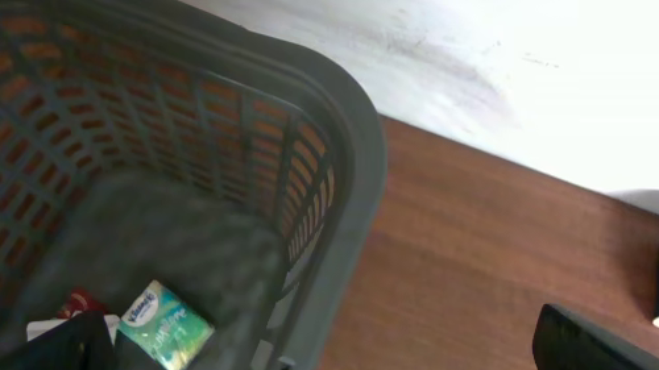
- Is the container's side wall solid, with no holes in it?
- No, it has rows of slots.
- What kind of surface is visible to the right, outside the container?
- A brown, wood-look surface
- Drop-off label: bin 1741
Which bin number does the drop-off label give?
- Bin 1741
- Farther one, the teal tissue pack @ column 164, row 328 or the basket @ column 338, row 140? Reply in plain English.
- the teal tissue pack
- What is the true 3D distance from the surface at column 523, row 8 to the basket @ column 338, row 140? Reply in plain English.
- Roughly 230 mm.
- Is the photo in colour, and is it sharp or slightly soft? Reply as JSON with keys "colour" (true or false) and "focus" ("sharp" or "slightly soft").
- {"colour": true, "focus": "slightly soft"}
